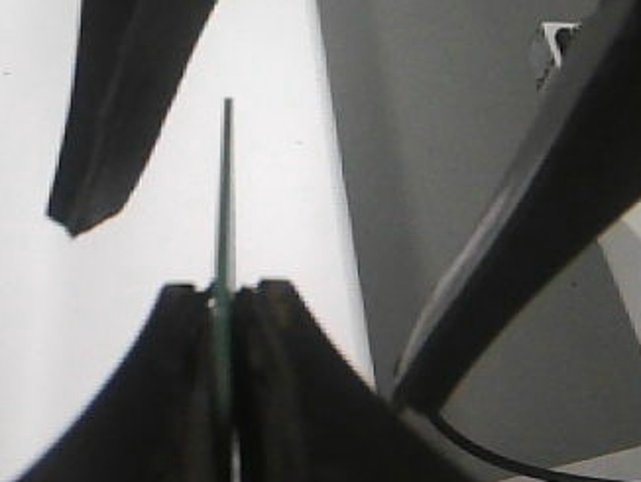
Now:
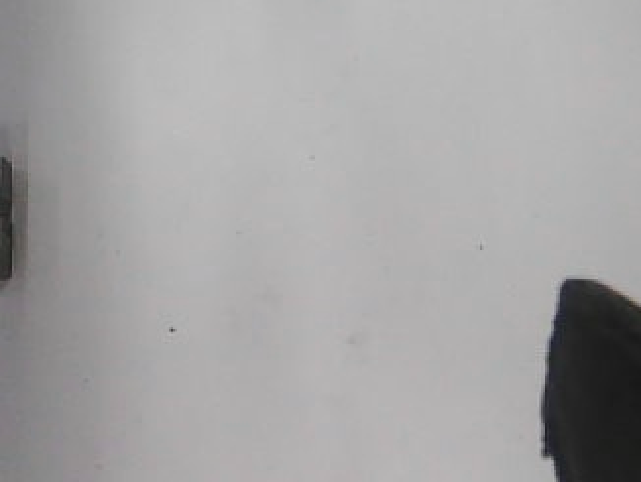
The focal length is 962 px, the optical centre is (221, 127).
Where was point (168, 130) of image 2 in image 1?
out of view
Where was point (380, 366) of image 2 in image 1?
out of view
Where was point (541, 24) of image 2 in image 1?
hidden
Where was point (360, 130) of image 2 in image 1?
out of view
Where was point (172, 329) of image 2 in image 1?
out of view
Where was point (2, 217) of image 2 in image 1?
out of view
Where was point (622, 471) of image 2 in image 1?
on the gripper
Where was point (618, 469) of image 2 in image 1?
on the gripper
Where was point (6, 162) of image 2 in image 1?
out of view
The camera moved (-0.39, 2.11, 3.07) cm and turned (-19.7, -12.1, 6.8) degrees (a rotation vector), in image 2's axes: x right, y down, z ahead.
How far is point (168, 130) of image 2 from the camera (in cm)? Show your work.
In image 1: out of view, so can't triangulate
Depth ≈ 31.8 cm
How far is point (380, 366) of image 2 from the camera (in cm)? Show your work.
In image 1: out of view, so can't triangulate
Depth ≈ 29.0 cm
